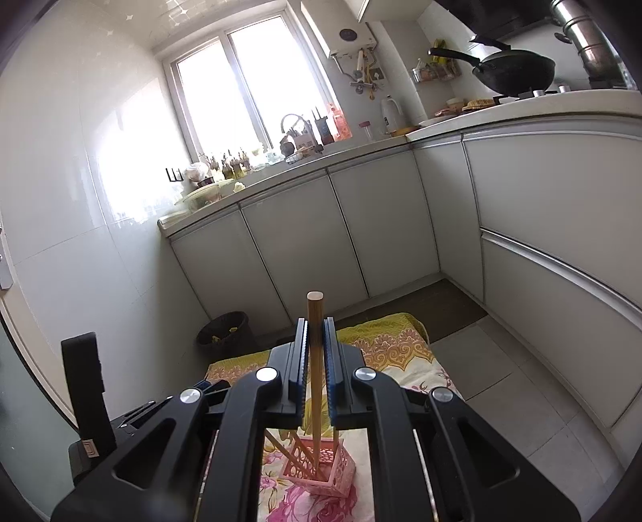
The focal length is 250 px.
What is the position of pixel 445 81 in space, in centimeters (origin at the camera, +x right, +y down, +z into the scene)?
(76.1, -109.1, 100.9)

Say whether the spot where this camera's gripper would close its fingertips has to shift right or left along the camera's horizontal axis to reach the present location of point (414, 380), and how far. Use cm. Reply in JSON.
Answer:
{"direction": "right", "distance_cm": 19.4}

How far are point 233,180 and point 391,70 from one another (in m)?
1.221

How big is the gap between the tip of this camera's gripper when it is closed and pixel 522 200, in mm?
649

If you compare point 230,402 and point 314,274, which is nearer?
point 230,402

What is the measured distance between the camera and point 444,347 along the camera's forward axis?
832 millimetres

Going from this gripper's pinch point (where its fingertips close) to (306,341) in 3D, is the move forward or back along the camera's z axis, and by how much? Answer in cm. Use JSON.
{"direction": "back", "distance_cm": 2.4}

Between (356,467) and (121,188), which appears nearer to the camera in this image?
(356,467)

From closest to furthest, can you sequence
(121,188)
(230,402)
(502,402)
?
(230,402) < (502,402) < (121,188)

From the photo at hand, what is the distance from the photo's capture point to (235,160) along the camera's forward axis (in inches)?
58.51

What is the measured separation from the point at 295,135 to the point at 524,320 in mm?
1549

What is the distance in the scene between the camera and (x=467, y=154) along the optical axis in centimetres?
60.9

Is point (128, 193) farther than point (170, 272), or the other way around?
point (170, 272)

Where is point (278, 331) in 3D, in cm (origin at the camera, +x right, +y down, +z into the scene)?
(-19.4, 33.3, 122.5)

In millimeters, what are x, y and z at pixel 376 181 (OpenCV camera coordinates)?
(258, -364, 1010)

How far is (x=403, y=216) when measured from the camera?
3.505 feet

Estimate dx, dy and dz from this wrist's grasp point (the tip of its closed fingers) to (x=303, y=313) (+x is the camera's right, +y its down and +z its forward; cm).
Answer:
(-6.7, 19.7, 107.0)

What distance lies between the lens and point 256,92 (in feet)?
4.588

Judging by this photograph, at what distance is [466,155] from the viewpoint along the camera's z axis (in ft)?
2.023

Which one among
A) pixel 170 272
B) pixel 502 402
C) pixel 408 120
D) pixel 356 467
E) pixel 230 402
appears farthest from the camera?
pixel 408 120

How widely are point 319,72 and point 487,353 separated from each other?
1862 mm

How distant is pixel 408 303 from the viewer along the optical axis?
1.171 m

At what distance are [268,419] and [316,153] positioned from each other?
1.451 meters

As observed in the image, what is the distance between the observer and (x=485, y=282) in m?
0.773

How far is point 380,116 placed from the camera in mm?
1343

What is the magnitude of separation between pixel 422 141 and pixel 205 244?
3.431 feet

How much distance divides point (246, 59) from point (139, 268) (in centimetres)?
162.0
